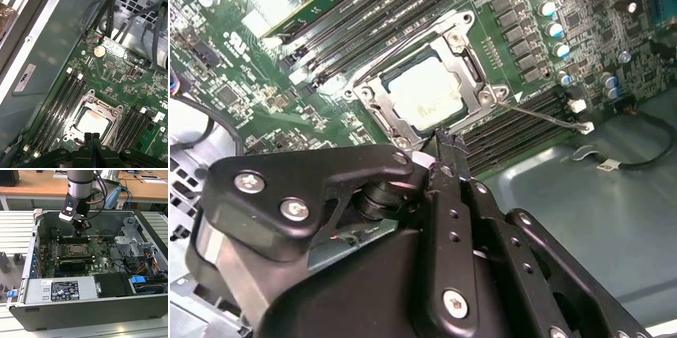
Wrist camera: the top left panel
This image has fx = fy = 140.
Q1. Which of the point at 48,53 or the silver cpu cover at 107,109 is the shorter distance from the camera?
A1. The point at 48,53.

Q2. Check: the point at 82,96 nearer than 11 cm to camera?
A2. Nope.

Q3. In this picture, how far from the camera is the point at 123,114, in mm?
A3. 237 mm.

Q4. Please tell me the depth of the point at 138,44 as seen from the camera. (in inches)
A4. 10.0 in.

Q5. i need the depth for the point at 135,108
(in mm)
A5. 224 mm.

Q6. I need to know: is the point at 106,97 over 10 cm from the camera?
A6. Yep.

